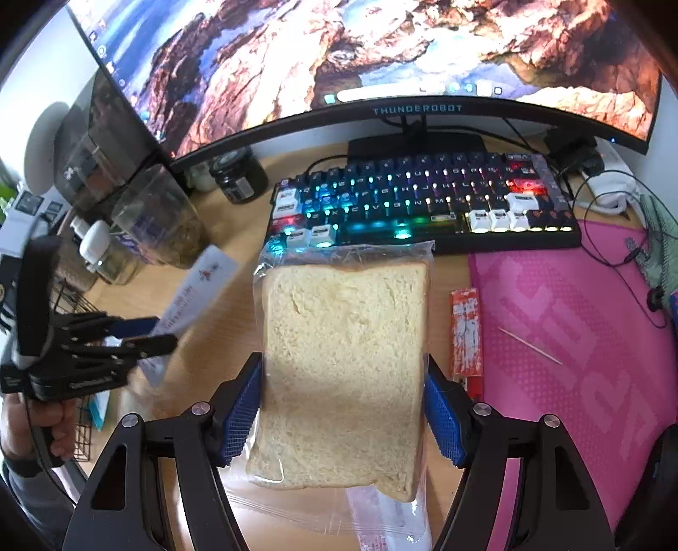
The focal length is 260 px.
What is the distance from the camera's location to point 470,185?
0.660 feet

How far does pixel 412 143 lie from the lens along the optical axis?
303 millimetres

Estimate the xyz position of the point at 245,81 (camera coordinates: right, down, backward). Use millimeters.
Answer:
(-76, -169, -157)

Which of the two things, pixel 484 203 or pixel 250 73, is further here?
pixel 484 203

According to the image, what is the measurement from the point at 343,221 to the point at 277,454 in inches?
7.47

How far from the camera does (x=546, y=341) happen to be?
147 millimetres

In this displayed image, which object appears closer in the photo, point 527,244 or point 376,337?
point 376,337

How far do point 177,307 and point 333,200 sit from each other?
6.86 inches

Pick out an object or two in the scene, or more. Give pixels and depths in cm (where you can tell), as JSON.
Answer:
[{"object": "basket", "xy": [82, 432]}, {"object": "orange-red sachet", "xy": [466, 334], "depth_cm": 16.4}, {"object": "lit keyboard", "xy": [423, 199], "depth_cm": 21.1}, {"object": "thin stick", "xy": [529, 345], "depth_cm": 15.0}, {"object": "pink mat", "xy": [572, 339]}]

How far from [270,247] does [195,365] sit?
0.139 metres

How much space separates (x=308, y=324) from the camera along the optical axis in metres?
0.109

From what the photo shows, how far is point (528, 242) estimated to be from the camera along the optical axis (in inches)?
6.95

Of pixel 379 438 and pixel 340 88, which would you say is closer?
pixel 379 438

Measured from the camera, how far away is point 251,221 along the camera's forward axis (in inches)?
12.06

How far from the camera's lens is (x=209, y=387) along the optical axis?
0.676ft

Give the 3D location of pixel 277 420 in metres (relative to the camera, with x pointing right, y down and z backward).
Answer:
(-0.025, 0.056, -0.097)

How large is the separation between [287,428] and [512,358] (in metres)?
0.156

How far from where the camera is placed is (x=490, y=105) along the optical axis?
0.472 ft
